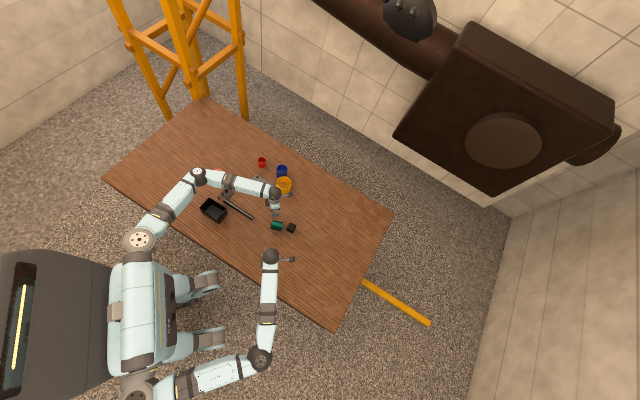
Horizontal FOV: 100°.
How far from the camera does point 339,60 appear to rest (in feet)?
6.66

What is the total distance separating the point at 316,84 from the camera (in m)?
2.33

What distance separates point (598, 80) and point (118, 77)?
3828mm

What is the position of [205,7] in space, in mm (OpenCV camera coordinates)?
(-754, -1268, 1768)

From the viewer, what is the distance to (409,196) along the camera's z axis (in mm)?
2869

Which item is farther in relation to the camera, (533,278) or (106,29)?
(106,29)

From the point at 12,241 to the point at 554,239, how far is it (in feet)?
14.30

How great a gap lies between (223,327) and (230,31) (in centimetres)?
206.3

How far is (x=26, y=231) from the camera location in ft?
6.82

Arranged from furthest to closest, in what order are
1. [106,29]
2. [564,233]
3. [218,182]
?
1. [106,29]
2. [564,233]
3. [218,182]

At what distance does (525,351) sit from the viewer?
1.97 metres

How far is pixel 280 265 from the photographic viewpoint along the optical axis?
1.63 metres

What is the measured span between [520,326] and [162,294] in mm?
2529

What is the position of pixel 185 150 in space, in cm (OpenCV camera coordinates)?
(-90.9, -33.5, 181.4)

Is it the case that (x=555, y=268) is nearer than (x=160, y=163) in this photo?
No

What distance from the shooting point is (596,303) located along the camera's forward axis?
1719 mm

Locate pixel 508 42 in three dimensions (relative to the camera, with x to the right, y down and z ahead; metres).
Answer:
(0.965, -0.806, 1.374)

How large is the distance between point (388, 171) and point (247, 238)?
1845mm

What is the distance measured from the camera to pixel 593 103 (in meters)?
1.30

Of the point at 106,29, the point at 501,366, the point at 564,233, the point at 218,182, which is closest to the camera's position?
the point at 218,182

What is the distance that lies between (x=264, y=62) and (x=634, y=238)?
9.965 ft

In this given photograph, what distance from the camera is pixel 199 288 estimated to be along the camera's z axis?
1693 millimetres

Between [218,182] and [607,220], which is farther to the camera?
[607,220]
